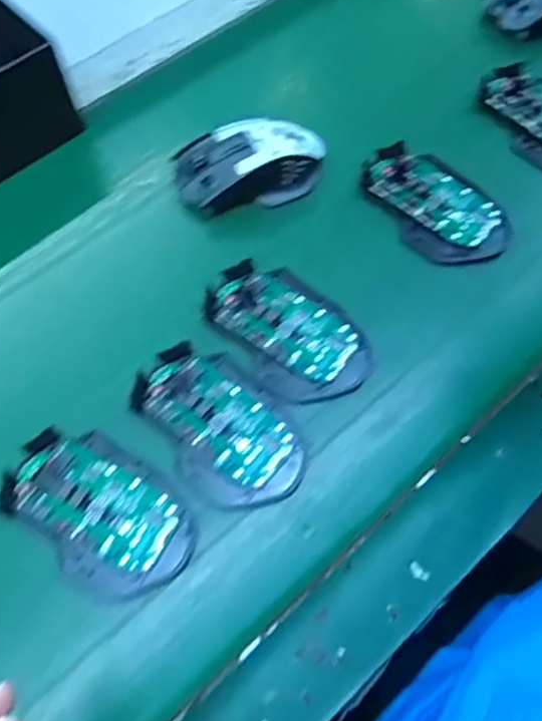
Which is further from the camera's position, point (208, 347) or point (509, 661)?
point (208, 347)

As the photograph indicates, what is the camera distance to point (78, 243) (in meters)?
0.488

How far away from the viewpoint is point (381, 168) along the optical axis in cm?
49.1

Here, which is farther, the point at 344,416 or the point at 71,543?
the point at 344,416

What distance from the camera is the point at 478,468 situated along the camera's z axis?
415 mm

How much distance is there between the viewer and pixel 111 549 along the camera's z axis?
38.9cm

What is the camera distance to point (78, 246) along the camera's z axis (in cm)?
48.8

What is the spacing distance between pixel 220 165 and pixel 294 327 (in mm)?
136

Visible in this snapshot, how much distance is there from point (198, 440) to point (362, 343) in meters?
0.125

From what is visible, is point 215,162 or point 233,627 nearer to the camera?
point 233,627

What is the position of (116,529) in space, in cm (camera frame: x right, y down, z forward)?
(-8.8, 9.6, 39.2)

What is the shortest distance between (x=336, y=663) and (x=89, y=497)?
0.163m

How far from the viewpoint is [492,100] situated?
52.3 cm

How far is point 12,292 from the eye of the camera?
18.66 inches

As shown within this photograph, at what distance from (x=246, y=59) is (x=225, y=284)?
347mm

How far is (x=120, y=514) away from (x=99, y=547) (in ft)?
0.066

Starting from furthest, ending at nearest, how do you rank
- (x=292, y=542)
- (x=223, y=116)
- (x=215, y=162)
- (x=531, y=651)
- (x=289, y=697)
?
(x=223, y=116) > (x=215, y=162) > (x=292, y=542) > (x=289, y=697) > (x=531, y=651)

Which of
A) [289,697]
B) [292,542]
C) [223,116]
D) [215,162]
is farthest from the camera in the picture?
[223,116]

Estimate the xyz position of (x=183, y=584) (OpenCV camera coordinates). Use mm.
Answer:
(-50, 127, 397)

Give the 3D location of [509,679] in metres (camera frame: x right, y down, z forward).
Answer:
(0.093, 0.123, 0.277)

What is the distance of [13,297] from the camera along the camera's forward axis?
47.2 centimetres

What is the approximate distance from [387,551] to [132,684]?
15.6 cm

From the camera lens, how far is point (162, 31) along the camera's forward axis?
594 millimetres
